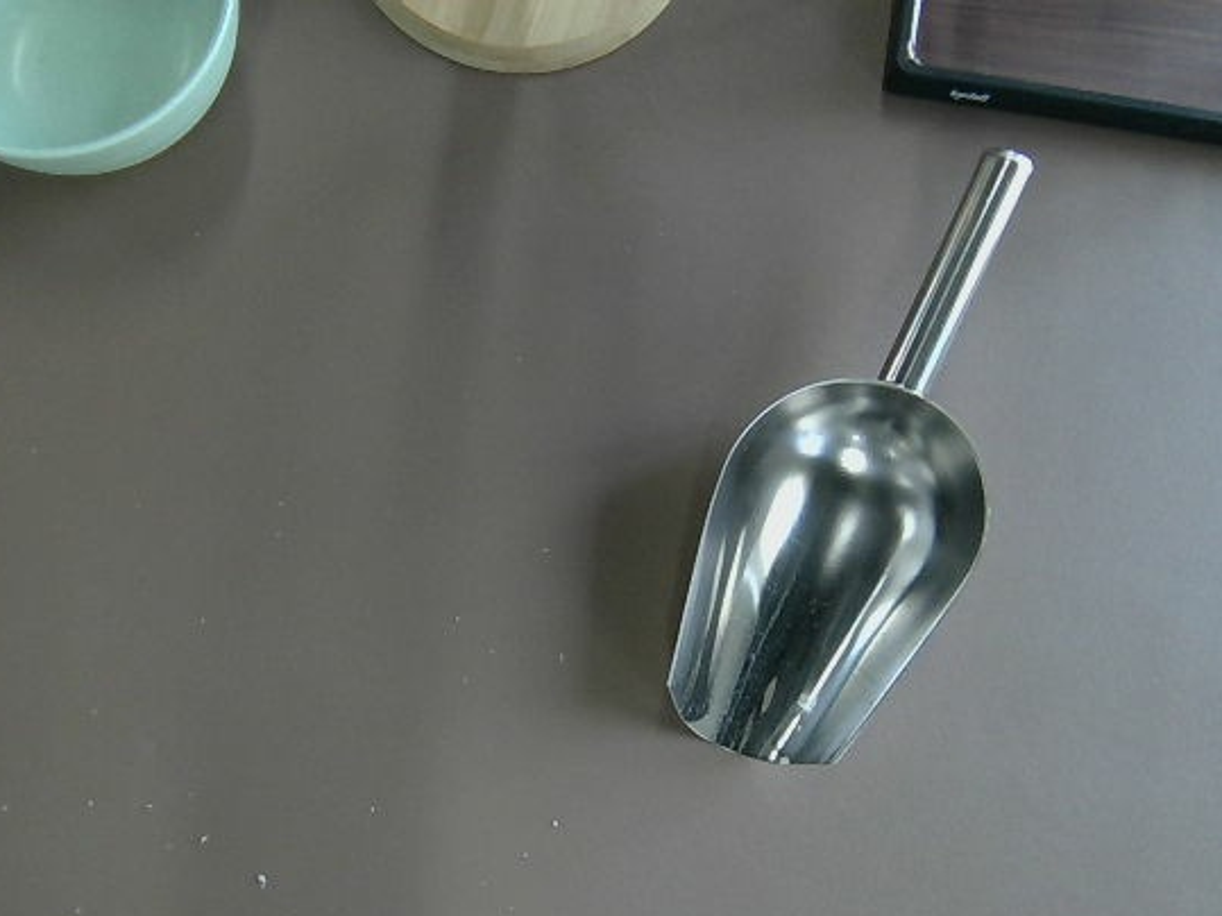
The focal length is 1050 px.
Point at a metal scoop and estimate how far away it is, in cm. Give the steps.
Location: (846, 520)
Endpoints: (762, 414), (983, 488)
Apparent size = √((983 − 762)² + (488 − 414)²) = 233 px
True size ≈ 8.2 cm
Distance from the camera = focal length × true size / apparent size = 1050 × 8.2 / 233 = 37.0 cm
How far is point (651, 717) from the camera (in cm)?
40.7
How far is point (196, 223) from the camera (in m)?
0.424
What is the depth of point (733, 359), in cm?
42.2
